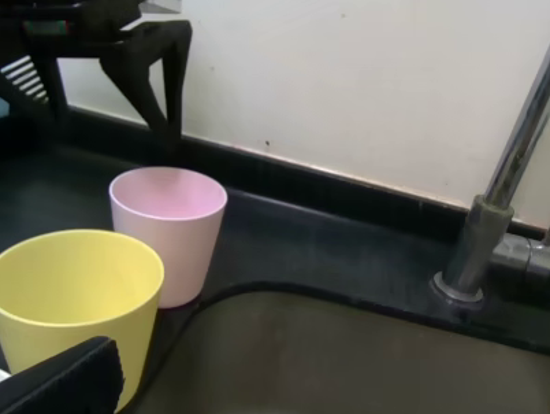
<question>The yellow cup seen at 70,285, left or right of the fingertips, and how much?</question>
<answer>16.1cm left</answer>
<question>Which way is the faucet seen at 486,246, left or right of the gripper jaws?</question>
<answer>right</answer>
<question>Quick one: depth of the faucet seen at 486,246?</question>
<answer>38.5cm</answer>
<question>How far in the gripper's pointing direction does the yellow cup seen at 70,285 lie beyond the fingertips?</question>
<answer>13.6cm</answer>
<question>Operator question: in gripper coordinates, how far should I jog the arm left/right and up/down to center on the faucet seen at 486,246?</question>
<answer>12.3cm right, 13.2cm down</answer>
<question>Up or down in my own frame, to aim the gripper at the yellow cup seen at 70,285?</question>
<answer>down</answer>
